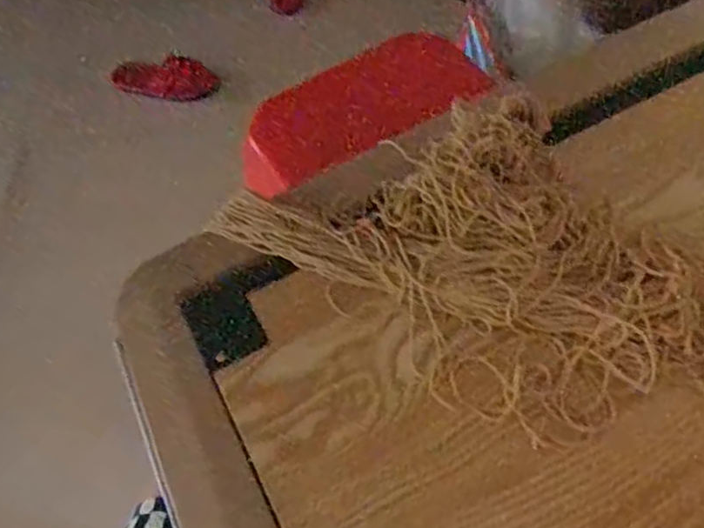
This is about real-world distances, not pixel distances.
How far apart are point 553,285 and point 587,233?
5.0cm

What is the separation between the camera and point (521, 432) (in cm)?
40.9

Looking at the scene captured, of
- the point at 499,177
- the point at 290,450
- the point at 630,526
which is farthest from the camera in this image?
the point at 499,177

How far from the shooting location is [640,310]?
428 mm

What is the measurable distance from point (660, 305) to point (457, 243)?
135 millimetres

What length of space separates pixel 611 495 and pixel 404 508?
0.12m

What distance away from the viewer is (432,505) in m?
0.40

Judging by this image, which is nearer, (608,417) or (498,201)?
(608,417)

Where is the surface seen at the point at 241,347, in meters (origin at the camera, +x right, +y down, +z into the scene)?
(-0.072, 0.054, 0.456)

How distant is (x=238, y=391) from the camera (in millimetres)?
444

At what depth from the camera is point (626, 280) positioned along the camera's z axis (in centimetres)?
43.7

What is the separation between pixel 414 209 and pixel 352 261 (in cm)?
5.6

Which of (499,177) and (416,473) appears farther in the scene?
(499,177)

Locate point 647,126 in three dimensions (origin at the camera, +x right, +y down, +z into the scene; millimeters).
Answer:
(228, -106, 518)

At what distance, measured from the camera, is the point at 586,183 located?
19.02 inches

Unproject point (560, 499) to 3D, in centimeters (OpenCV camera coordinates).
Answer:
(12.0, 13.5, 39.0)

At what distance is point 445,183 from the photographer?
1.533 ft

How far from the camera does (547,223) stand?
0.46 metres

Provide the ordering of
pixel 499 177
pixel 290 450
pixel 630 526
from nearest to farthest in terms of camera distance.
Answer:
pixel 630 526, pixel 290 450, pixel 499 177

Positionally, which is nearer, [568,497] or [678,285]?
[568,497]

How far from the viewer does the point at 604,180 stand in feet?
1.60

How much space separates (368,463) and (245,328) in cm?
11.9

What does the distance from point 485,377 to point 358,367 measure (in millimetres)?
80
